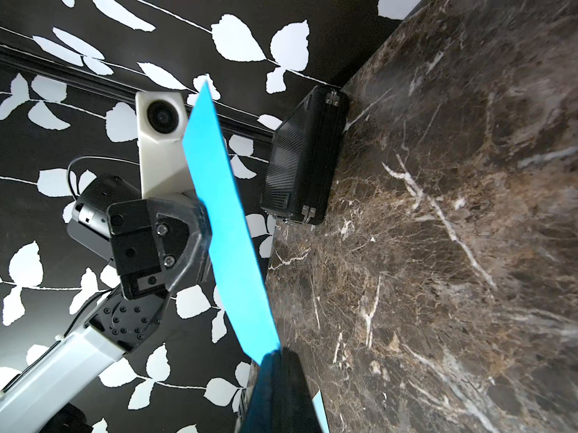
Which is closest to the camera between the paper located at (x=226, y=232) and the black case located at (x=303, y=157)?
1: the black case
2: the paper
2
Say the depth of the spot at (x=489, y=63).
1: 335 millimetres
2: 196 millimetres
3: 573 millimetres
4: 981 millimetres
2
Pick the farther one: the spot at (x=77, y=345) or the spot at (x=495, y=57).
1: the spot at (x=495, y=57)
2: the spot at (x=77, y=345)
2
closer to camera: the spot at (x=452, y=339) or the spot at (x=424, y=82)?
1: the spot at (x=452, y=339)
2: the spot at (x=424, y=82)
1
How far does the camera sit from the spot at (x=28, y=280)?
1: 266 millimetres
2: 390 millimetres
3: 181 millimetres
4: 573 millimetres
4
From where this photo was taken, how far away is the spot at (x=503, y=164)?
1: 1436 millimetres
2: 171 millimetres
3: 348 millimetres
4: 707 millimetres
2
